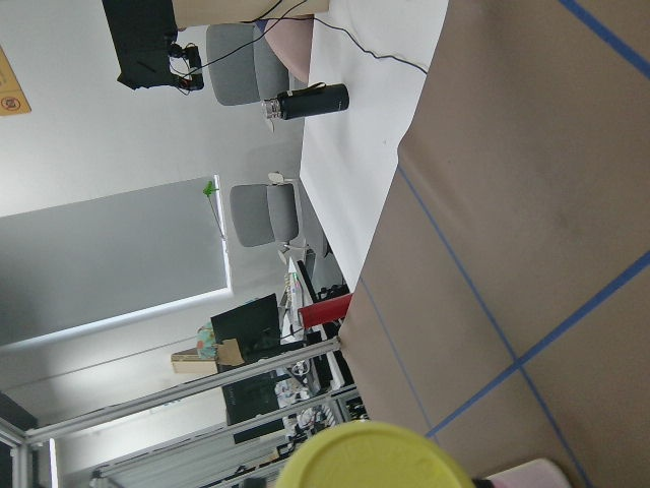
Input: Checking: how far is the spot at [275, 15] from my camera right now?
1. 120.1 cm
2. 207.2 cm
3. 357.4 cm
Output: 1. 120.1 cm
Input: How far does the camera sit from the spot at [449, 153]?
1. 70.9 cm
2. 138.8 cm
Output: 1. 70.9 cm
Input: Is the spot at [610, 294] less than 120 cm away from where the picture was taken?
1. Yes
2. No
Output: 1. Yes
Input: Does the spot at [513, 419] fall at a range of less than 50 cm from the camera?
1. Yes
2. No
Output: 2. No
